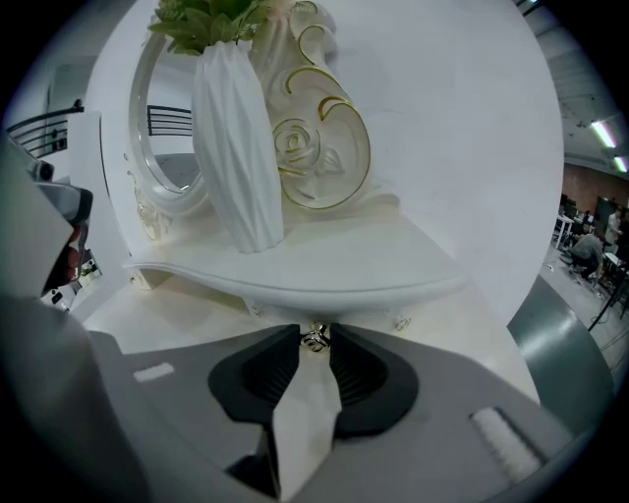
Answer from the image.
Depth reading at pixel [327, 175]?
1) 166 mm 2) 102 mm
1
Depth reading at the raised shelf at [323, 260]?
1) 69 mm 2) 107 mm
2
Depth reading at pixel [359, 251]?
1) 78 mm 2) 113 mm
2
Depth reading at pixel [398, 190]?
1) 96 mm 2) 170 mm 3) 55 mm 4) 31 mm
2
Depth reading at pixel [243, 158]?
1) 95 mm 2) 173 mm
1
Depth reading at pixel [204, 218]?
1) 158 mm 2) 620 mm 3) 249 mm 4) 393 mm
3
